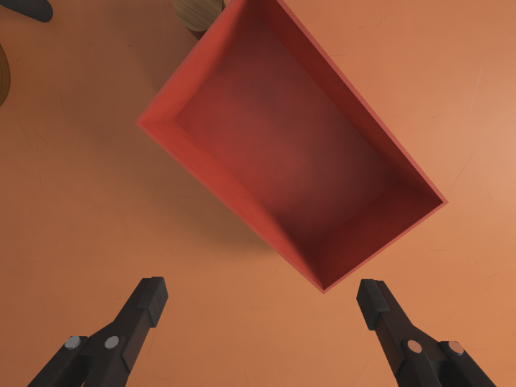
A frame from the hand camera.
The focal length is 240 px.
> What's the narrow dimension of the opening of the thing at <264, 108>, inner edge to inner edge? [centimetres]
10.1 cm
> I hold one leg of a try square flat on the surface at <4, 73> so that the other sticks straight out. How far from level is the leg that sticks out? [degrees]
1°
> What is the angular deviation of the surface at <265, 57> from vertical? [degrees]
90°
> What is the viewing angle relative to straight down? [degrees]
19°
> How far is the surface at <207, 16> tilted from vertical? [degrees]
90°
